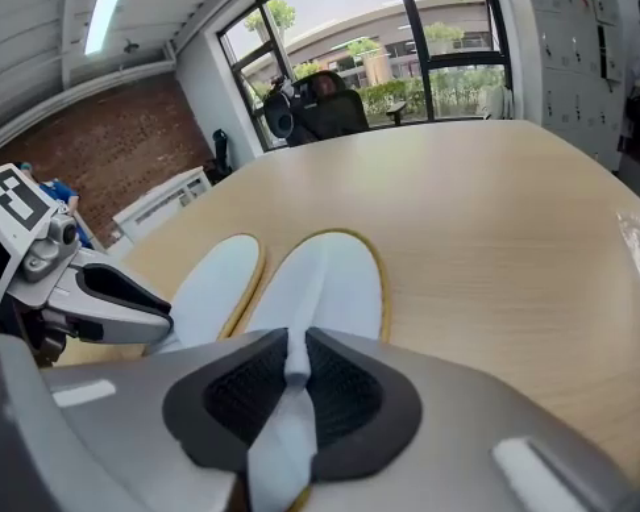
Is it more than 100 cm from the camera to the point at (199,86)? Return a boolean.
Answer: True
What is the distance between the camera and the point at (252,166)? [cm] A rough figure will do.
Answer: 64
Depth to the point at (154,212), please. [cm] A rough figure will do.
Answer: 246
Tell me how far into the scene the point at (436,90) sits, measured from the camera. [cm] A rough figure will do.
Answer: 154
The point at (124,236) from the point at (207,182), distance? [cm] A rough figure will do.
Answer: 214
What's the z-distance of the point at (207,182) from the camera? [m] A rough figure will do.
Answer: 1.45
